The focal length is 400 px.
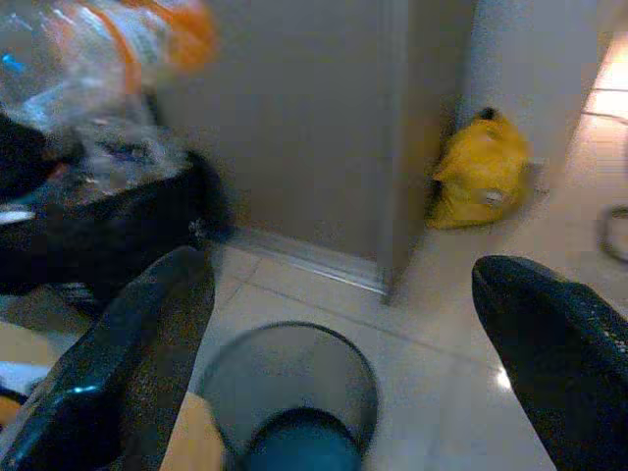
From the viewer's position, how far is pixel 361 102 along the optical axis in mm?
682

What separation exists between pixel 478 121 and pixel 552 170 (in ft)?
0.998

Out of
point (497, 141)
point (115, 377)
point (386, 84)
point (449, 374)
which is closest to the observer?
point (115, 377)

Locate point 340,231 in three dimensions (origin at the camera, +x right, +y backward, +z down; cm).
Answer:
(6.1, -91.7, 0.0)

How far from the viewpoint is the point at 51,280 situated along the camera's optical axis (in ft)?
2.726

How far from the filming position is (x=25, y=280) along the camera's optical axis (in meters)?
0.998

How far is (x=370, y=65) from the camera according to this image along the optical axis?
2.078 ft

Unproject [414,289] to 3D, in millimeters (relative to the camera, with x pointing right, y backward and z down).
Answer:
(236, -937, 139)

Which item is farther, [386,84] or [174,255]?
[386,84]

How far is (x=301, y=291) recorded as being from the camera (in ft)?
3.170

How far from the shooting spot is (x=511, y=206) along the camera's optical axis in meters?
1.064

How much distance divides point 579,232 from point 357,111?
727mm

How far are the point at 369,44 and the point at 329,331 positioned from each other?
0.436 meters

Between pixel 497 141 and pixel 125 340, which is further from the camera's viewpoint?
pixel 497 141

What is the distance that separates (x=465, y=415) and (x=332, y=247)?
1.476 feet

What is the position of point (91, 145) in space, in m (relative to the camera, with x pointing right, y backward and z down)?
(-0.481, -0.857, -0.184)

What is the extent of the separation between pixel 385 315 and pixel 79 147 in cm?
78.4

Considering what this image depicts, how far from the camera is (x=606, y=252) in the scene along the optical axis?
0.961 m

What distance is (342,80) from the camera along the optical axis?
2.211 ft

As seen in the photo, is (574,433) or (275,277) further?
(275,277)

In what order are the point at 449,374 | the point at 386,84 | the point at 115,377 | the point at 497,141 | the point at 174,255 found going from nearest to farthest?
the point at 115,377, the point at 174,255, the point at 386,84, the point at 449,374, the point at 497,141

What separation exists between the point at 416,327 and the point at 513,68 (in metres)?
0.691

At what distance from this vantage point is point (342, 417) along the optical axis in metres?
0.703
